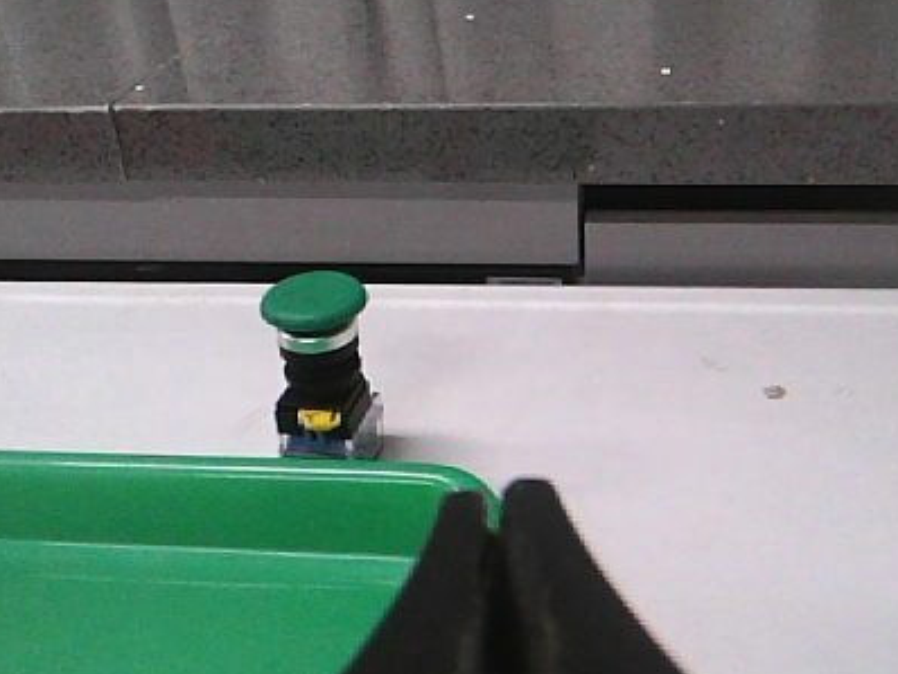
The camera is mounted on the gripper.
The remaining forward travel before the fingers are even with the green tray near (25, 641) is 19.3 cm.
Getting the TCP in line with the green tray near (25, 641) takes 15.1 cm left and 16.6 cm down.
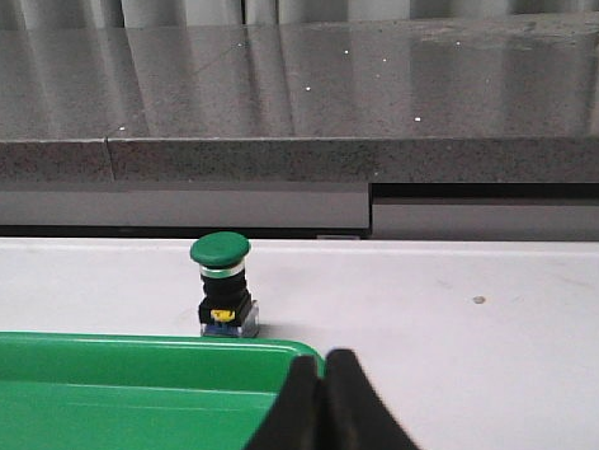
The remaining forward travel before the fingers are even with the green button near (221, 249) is 26.7 cm.
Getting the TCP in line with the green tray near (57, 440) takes 15.1 cm left and 16.6 cm down.
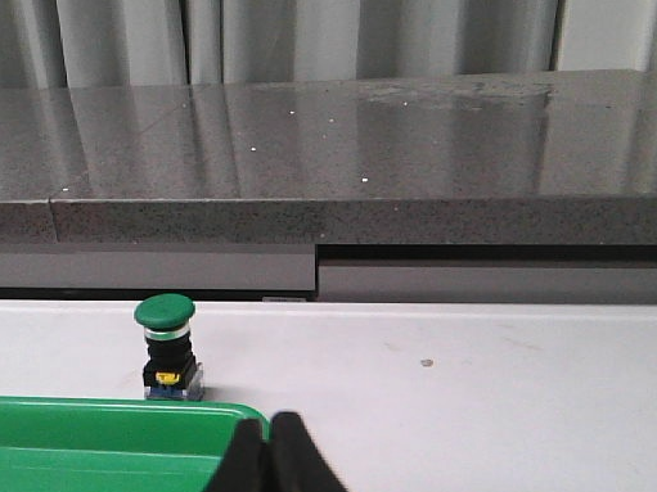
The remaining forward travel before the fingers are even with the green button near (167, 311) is 26.6 cm.
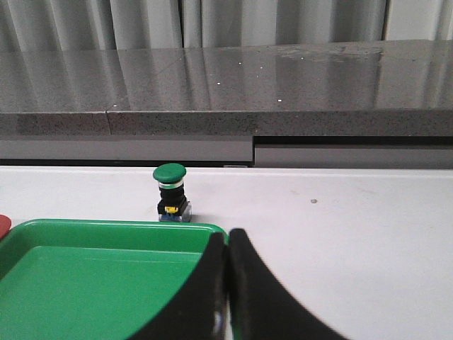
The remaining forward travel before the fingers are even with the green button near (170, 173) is 26.7 cm.
